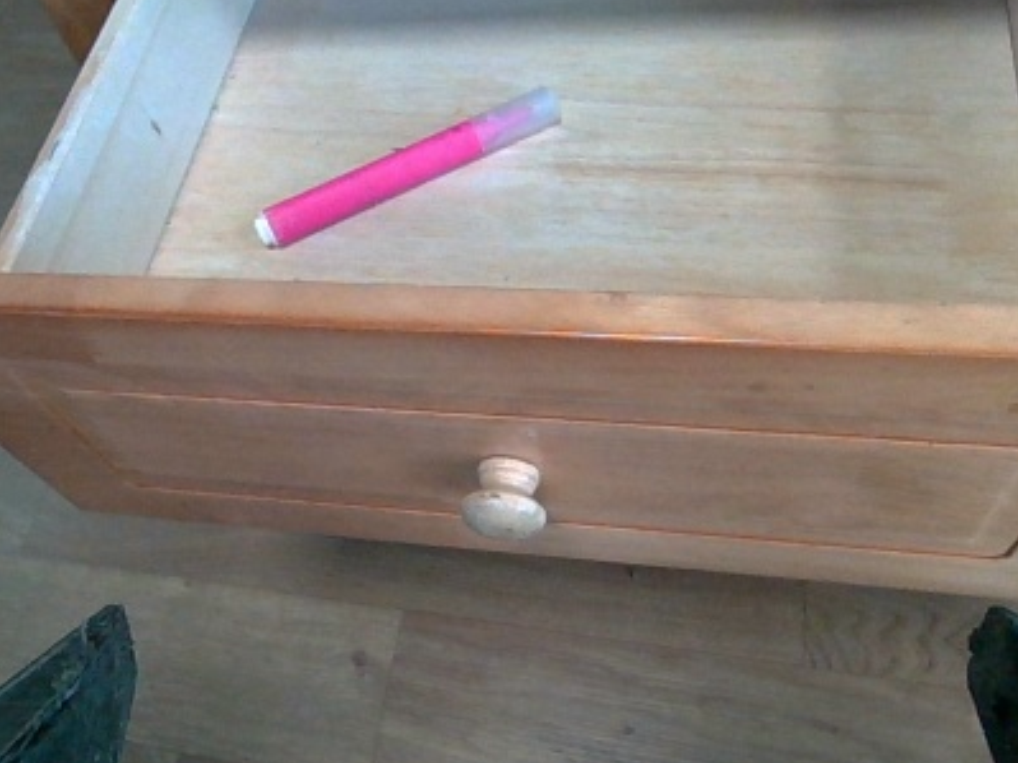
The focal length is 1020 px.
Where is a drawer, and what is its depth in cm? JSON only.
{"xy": [498, 320], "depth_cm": 23.7}
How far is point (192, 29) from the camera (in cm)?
43.6
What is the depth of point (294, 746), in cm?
61.1
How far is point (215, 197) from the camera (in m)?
0.431
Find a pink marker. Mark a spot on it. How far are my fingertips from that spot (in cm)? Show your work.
Where the fingertips would meet: at (528, 634), depth ≈ 10.0 cm
Pink marker: at (396, 172), depth ≈ 40.8 cm
Forward = object depth − fingertip depth = 40.8 − 10.0 = 30.8 cm
Right of the fingertips ≈ -2.9 cm
Down from the fingertips ≈ -11.6 cm
Distance = √(forward² + right² + down²) = √(30.8² + (-2.9)² + (-11.6)²) = 33.0 cm
